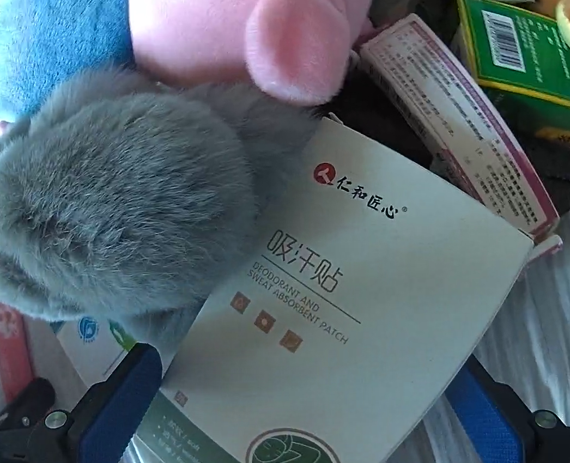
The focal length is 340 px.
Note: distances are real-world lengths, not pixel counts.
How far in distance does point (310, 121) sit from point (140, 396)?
0.098 m

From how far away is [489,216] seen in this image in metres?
0.077

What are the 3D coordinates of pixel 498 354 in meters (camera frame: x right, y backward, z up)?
(0.089, -0.111, -0.050)

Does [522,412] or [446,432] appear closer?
[522,412]

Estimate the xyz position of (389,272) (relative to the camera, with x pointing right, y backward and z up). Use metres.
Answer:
(0.027, -0.083, -0.011)

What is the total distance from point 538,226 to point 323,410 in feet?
0.287

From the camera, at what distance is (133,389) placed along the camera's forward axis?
0.269 ft

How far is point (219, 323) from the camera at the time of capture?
0.095 metres

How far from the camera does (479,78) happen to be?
9.3 centimetres

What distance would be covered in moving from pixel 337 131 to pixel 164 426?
11.1 cm

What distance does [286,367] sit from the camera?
0.284ft

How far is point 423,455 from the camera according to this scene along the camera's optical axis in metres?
0.105

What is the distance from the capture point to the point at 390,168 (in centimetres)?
8.8

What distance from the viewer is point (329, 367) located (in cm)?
8.3

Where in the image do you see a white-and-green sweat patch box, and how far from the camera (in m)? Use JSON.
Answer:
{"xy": [335, 314], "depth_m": 0.086}

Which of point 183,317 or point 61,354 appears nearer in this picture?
point 183,317

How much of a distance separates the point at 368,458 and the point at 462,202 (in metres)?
0.075

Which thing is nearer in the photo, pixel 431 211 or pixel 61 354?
pixel 431 211

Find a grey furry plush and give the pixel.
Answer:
(107,209)

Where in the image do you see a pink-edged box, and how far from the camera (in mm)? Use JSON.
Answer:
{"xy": [462, 122], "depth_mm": 93}
